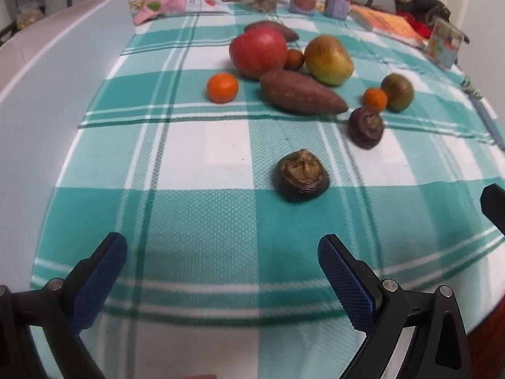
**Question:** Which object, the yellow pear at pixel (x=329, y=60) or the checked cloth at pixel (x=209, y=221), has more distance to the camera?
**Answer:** the yellow pear

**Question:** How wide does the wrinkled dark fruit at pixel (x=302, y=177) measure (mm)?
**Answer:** 37mm

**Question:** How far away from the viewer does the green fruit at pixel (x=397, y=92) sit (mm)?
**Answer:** 208mm

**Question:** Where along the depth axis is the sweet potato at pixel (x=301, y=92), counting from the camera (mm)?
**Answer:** 197mm

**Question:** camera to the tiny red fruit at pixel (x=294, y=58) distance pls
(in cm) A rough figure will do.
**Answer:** 25cm

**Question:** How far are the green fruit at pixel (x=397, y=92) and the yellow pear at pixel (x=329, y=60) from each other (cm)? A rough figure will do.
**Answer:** 10cm

